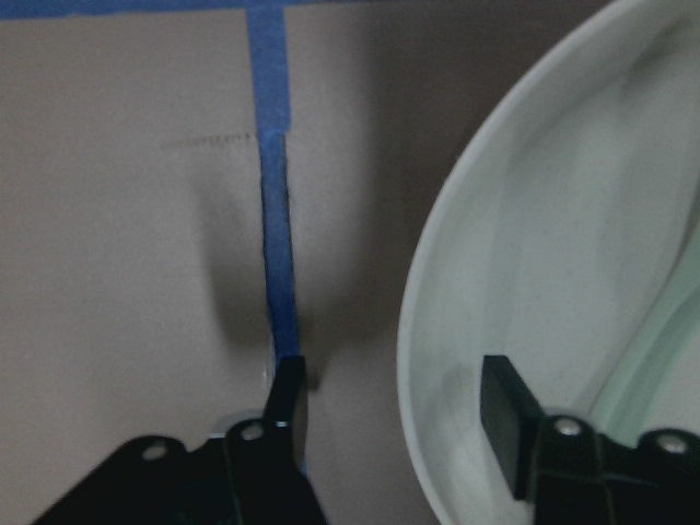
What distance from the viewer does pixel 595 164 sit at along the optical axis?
0.151 m

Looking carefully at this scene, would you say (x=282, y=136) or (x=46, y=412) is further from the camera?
(x=46, y=412)

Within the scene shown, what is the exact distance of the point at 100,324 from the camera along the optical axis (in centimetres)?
16.3

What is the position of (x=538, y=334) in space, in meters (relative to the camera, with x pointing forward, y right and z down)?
(0.167, 0.059, 0.024)

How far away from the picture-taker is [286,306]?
16.2 centimetres

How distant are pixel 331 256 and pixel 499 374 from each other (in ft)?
0.196

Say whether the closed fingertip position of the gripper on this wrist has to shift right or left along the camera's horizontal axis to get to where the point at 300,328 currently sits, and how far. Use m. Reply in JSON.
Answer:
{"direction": "left", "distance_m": 0.030}

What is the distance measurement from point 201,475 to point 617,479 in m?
0.080

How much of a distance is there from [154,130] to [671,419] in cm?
19.3

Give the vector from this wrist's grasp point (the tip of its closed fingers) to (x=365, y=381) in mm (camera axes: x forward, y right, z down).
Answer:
(11, -9, 1)

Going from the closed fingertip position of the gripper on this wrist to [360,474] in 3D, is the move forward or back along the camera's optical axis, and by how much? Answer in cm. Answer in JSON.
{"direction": "forward", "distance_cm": 2.1}

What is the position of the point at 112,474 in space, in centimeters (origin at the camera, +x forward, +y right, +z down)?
(9.6, -4.6, 4.0)

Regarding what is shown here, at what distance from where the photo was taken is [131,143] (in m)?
0.148

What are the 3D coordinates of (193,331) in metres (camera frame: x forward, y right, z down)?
(0.164, -0.053, 0.023)

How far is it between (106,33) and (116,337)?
0.091 meters

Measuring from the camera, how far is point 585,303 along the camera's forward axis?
165 millimetres

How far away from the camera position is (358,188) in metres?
0.153

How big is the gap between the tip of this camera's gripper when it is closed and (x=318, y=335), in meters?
0.029

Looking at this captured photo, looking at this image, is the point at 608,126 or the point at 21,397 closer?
the point at 608,126

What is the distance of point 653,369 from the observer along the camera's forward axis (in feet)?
0.562

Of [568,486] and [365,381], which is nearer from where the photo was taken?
[568,486]

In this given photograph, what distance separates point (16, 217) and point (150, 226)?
0.040 meters

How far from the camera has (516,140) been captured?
13.6cm

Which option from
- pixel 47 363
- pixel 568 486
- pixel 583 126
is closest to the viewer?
pixel 568 486

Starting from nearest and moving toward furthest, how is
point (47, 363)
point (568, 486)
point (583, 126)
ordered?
1. point (568, 486)
2. point (583, 126)
3. point (47, 363)

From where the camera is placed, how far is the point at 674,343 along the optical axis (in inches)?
6.63

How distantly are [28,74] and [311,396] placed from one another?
127 millimetres
